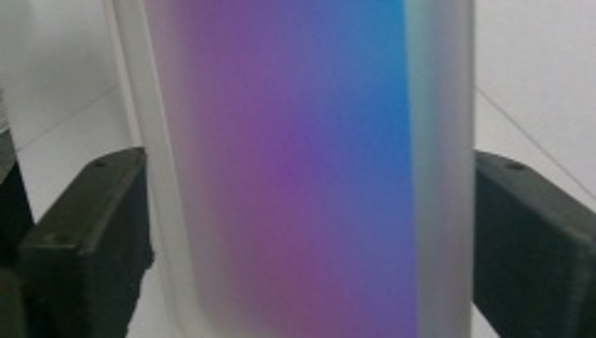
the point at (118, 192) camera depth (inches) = 3.4
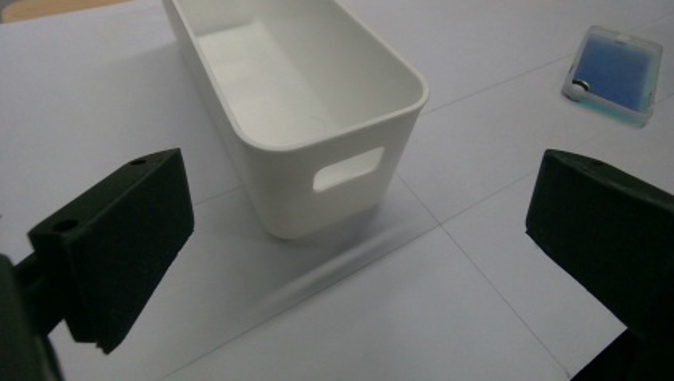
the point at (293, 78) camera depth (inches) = 12.3
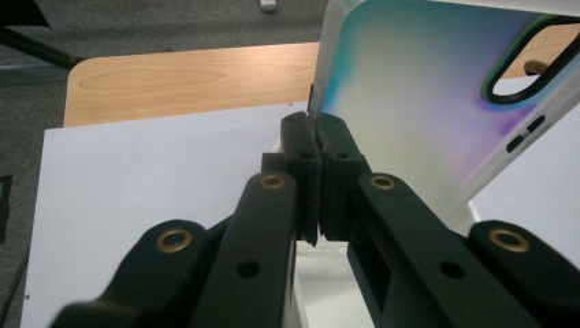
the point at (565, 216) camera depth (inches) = 10.4
